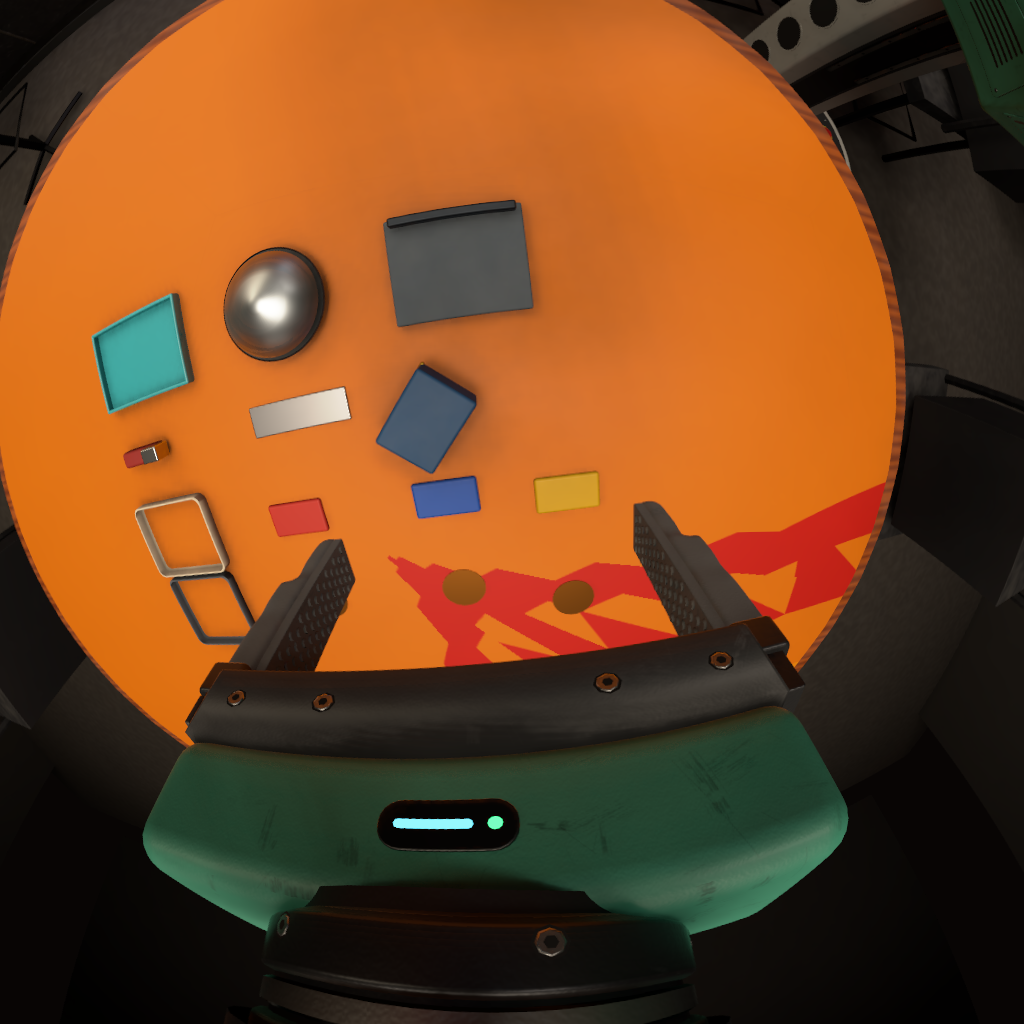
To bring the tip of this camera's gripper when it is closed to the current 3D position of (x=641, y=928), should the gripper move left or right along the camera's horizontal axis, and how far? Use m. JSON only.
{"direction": "right", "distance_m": 0.024}

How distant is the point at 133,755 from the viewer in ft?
5.98

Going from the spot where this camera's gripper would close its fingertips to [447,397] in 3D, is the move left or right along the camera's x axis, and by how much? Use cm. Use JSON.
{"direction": "left", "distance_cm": 4.0}

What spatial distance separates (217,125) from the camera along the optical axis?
22.2 cm

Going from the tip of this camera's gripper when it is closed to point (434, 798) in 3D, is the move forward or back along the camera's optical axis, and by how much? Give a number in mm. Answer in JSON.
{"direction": "back", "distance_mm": 113}

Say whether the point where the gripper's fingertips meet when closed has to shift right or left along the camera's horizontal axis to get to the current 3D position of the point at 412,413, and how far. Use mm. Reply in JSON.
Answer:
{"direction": "left", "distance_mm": 68}

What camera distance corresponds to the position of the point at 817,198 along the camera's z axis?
0.910 feet

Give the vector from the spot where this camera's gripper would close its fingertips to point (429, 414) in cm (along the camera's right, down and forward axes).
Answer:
(-5.4, -8.7, 16.5)

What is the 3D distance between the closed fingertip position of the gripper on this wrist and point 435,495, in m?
0.23

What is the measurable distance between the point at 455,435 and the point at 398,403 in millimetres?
51

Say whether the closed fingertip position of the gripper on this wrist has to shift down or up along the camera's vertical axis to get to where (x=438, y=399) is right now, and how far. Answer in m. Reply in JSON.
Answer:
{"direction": "up", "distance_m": 0.098}

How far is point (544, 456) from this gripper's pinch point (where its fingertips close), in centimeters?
23.1

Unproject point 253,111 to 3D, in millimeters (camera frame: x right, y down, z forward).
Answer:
(-230, -356, 223)

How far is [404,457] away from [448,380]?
7.1 cm

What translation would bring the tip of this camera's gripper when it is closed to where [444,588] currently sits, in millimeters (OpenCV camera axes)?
(-59, 65, 272)

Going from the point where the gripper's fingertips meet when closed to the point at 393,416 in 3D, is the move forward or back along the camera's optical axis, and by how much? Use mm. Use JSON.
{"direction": "forward", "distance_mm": 163}

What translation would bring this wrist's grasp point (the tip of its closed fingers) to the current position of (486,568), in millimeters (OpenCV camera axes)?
(-16, 43, 265)

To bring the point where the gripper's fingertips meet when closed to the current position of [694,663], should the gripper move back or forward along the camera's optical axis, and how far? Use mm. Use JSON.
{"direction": "back", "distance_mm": 96}

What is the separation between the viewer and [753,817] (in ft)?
0.13

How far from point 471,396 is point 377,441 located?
0.272 ft
